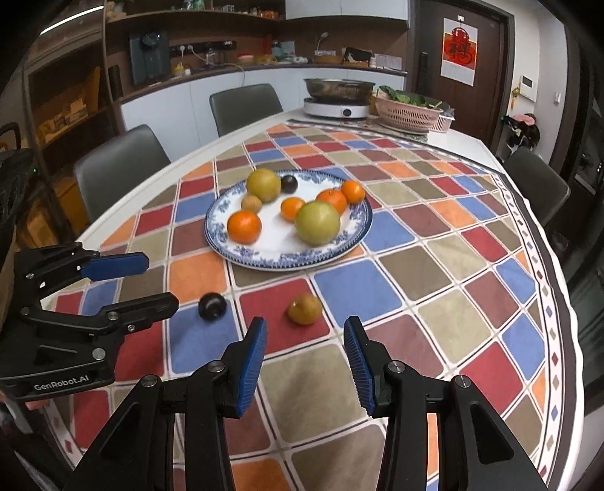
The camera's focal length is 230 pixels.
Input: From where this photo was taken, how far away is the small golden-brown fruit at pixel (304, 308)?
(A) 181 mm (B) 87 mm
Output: (A)
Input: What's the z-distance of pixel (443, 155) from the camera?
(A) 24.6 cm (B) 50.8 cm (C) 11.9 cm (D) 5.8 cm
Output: (B)
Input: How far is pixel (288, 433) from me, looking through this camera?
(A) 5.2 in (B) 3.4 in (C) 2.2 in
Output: (A)
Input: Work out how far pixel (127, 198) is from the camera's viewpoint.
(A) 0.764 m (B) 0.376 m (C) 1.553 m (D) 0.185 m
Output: (B)
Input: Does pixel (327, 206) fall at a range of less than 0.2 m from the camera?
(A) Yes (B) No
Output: (B)
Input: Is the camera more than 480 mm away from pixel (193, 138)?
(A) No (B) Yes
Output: (B)
